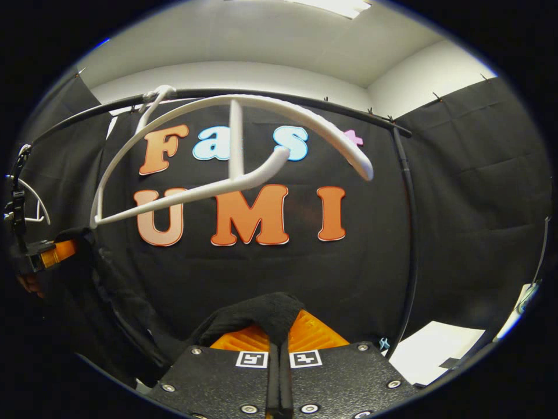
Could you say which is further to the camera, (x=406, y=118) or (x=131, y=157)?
(x=406, y=118)

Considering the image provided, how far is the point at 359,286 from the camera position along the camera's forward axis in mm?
992

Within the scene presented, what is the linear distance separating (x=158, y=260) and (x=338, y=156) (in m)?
1.222

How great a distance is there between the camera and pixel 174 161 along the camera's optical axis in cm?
85.8

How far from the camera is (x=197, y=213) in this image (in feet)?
2.824

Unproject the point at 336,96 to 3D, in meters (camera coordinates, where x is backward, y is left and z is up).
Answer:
(-2.035, -0.783, 1.744)

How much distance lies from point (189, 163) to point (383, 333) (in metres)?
1.881

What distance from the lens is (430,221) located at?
0.835m

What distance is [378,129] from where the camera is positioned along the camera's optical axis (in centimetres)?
119.3

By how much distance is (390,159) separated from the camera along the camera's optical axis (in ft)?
3.743

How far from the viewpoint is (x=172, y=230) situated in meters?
0.830

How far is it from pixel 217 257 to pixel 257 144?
2.287 ft

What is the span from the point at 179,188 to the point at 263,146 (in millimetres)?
503

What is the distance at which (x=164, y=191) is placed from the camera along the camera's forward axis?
828 mm

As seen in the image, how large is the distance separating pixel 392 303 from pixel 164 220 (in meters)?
1.597

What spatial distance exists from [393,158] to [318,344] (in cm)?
143.9

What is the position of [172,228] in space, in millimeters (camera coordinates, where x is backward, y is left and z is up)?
(-830, 534, -108)

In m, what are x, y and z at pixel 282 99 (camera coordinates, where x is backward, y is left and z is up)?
(-0.223, -0.006, 0.176)

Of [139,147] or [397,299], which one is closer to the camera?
[139,147]

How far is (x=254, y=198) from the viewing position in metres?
0.907

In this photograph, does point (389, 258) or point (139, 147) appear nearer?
point (139, 147)
